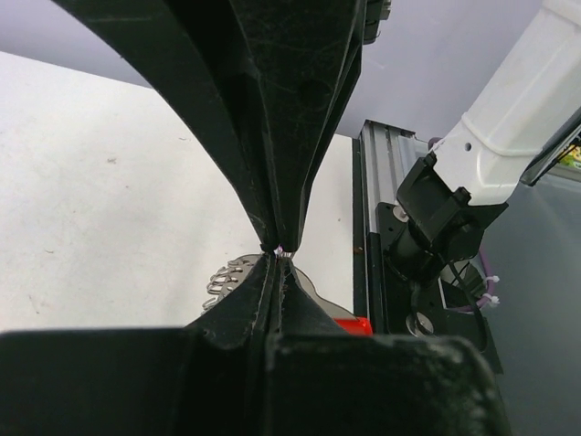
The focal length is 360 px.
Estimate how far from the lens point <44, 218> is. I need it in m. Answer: 0.374 m, roughly.
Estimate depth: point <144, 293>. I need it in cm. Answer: It's 34.3 cm away.
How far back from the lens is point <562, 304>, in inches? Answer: Approximately 17.9 in.
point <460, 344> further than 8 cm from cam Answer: No
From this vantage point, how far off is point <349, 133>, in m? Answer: The camera is 0.656 m from point <349, 133>.
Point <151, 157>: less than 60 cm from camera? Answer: Yes
